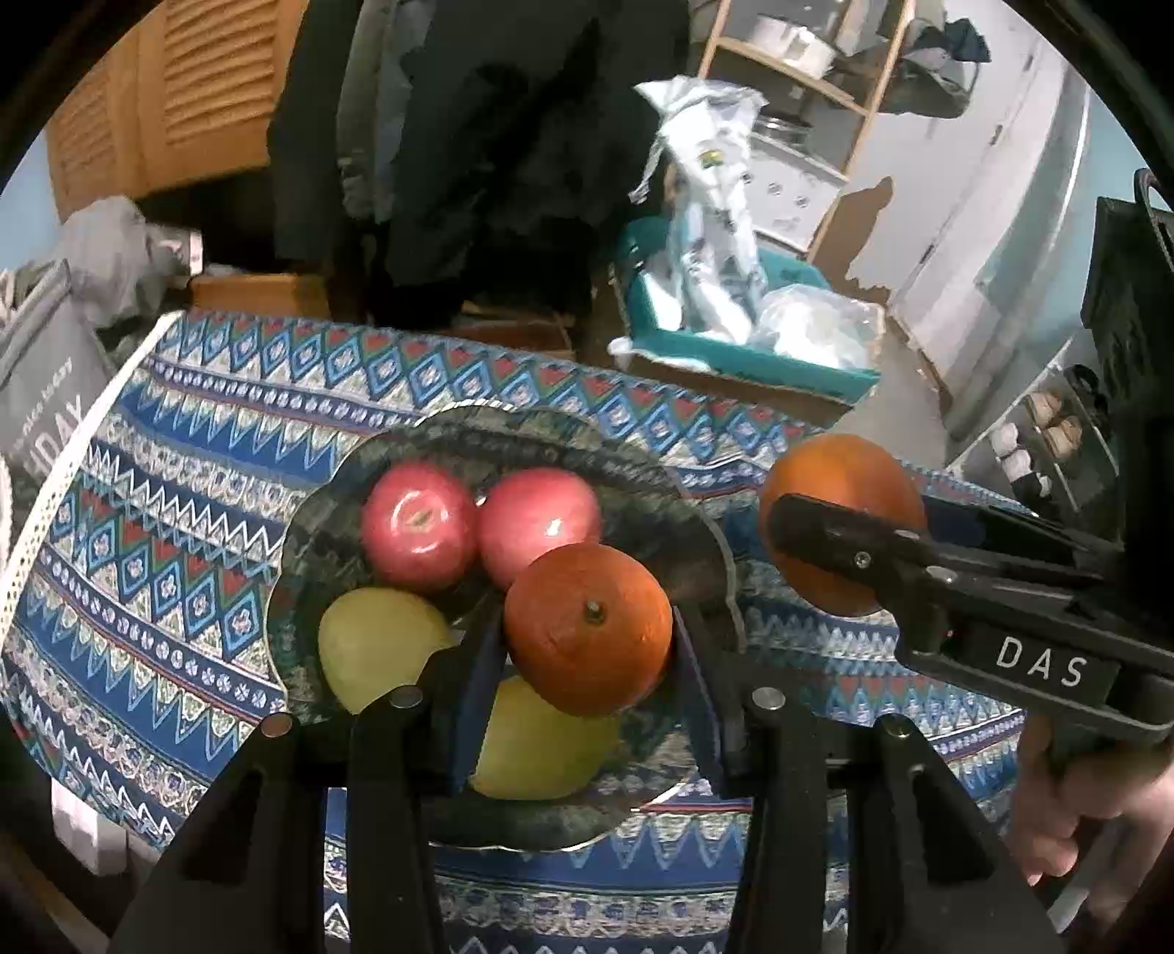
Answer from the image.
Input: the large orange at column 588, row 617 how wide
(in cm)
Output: 4.0 cm
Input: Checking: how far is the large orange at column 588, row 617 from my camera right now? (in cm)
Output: 9.9 cm
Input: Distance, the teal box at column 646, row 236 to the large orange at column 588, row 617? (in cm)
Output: 59.0 cm
